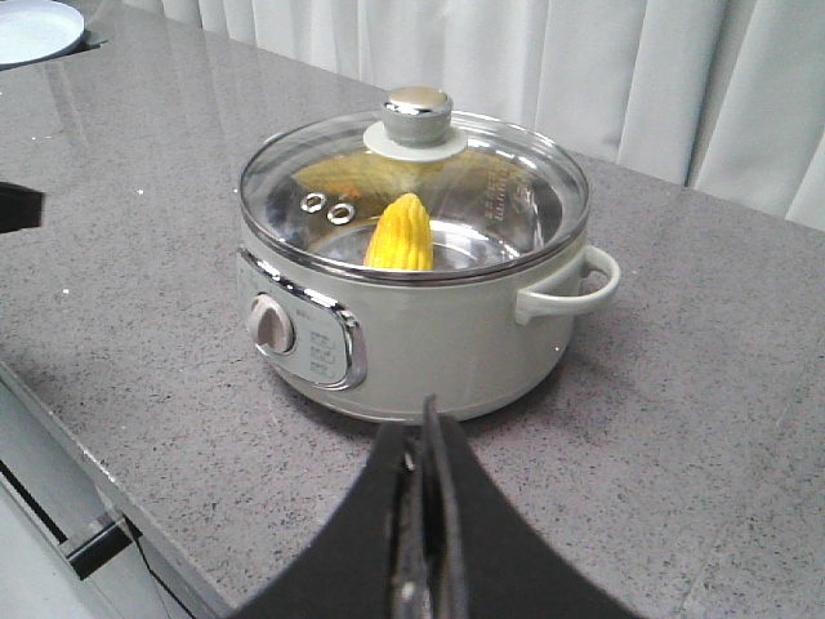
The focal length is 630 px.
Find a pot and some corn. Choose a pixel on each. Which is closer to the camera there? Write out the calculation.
Pot: at (426, 323), depth ~ 35.8 cm
Corn: at (401, 234), depth ~ 46.5 cm
Comparison: 35.8 < 46.5
Closer to the camera: pot
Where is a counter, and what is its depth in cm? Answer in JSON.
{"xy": [696, 387], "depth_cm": 47.4}
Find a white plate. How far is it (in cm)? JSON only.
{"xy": [32, 29], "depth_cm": 111.9}
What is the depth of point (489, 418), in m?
0.447
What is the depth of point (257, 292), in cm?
39.5
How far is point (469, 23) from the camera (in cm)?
81.3
